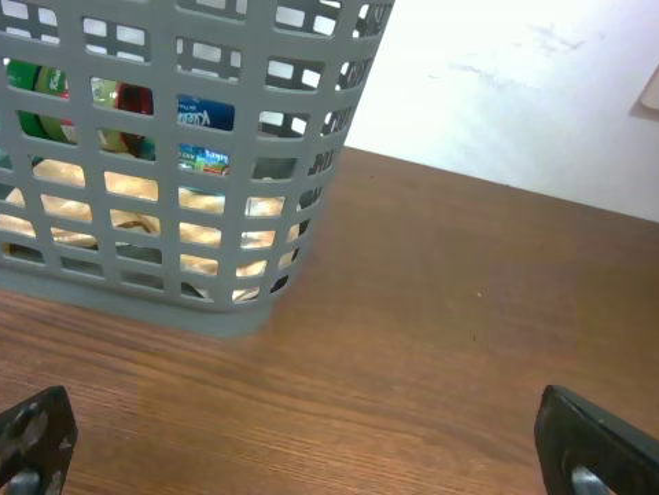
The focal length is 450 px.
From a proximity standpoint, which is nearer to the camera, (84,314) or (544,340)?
(84,314)

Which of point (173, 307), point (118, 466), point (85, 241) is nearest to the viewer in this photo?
point (118, 466)

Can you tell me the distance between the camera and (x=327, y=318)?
1.122 feet

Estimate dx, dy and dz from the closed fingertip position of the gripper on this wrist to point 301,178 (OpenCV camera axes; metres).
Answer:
(-0.009, -0.068, 0.123)

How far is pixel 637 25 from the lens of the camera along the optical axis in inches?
19.77

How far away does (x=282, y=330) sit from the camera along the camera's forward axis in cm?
32.1

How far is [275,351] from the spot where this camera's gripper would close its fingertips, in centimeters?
21.5

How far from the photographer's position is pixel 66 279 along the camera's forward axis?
27.4 cm

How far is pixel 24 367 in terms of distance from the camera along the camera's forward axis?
25.1 centimetres

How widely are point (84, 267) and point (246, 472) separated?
6.22 inches

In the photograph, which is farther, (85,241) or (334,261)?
(334,261)

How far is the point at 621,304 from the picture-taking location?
449 mm

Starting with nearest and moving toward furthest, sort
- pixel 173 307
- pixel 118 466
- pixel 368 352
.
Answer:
pixel 118 466
pixel 173 307
pixel 368 352

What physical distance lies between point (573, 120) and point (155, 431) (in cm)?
57.9

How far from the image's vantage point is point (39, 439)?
76 mm

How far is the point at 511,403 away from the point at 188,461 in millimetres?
219

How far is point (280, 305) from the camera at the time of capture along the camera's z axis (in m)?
0.34

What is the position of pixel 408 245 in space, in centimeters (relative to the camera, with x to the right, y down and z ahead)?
(7.8, -0.2, 44.9)

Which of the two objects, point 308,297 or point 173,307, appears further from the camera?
point 308,297

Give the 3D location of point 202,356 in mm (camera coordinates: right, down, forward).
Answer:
(-83, 71, 288)

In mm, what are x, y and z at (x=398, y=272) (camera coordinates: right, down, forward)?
(62, 23, 410)

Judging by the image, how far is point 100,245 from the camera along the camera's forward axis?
0.786 ft

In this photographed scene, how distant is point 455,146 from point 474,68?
101mm

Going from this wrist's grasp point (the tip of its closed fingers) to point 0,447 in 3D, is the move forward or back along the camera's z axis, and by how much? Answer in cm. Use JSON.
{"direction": "back", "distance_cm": 2.8}

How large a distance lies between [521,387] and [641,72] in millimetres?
427

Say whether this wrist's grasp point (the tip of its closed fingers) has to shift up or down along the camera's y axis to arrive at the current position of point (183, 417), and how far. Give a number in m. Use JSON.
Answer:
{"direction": "down", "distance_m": 0.063}

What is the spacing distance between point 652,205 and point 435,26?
39.2 centimetres
